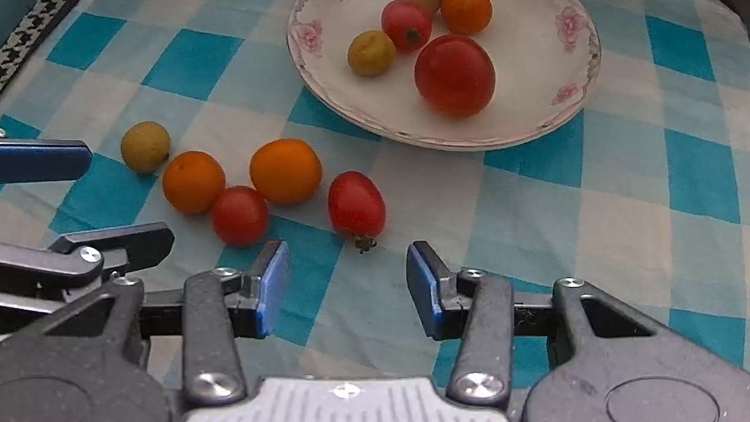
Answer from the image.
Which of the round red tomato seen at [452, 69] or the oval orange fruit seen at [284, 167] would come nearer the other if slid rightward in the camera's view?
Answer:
The oval orange fruit
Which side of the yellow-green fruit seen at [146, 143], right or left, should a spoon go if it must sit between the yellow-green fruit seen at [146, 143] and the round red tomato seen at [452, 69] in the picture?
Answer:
Right
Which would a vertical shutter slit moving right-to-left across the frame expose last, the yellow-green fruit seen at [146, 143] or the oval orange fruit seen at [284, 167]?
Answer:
The yellow-green fruit
